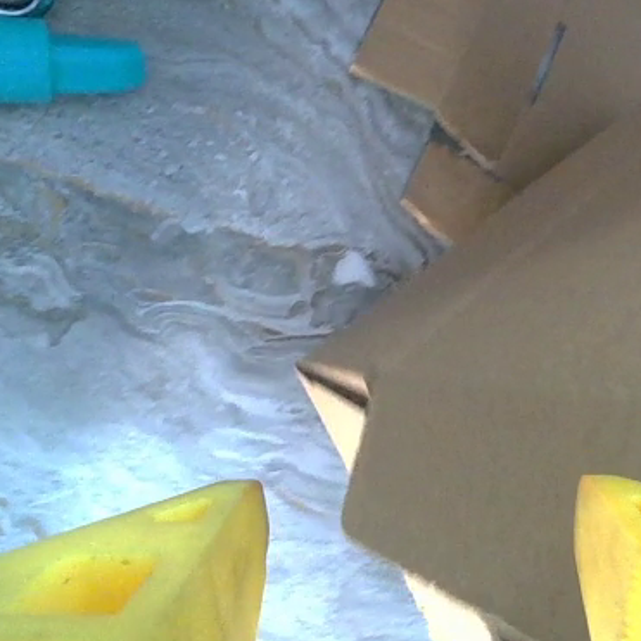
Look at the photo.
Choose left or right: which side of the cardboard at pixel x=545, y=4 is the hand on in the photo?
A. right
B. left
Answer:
B. left
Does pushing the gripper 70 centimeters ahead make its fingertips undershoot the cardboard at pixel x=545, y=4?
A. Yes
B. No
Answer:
B. No
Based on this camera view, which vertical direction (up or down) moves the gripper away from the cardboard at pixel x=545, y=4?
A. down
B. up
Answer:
A. down
